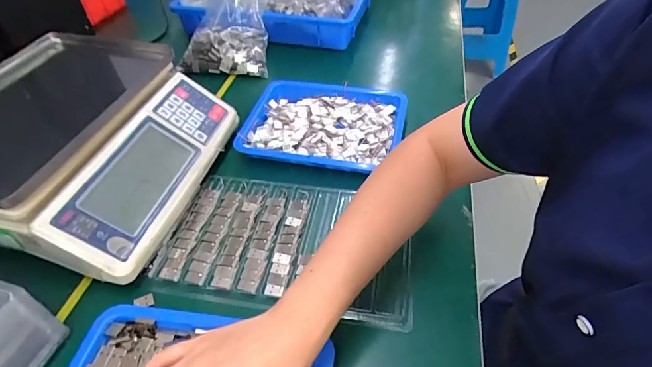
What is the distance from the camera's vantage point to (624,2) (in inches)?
9.14

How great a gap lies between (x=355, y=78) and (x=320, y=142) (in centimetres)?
26.3

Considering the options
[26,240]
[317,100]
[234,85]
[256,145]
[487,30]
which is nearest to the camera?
[26,240]

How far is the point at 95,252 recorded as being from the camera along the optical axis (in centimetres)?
36.7

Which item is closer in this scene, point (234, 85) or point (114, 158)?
point (114, 158)

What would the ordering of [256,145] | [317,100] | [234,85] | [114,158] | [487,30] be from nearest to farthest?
[114,158]
[256,145]
[317,100]
[234,85]
[487,30]

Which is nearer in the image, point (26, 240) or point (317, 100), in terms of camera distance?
point (26, 240)

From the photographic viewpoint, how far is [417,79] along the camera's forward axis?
26.56 inches

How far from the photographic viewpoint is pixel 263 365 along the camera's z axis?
0.854 feet

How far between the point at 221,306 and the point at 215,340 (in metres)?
0.107

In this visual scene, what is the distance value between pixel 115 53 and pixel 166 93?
134 mm

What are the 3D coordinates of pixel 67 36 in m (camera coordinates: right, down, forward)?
(-0.359, -0.204, 0.534)

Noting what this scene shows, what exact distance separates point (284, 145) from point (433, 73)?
0.336m

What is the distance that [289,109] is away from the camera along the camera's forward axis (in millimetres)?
557

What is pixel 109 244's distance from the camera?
1.246 ft

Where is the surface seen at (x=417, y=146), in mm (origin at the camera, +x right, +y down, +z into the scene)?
(87, -36, 369)

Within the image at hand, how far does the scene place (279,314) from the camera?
0.287m

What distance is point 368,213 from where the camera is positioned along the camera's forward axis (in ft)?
1.068

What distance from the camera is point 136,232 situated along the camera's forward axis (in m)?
0.394

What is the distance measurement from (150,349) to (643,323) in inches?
13.65

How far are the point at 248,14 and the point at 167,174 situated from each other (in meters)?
0.366

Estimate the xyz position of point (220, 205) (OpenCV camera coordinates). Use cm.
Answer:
(-12.6, 2.6, 46.0)

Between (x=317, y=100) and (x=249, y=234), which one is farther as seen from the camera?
(x=317, y=100)
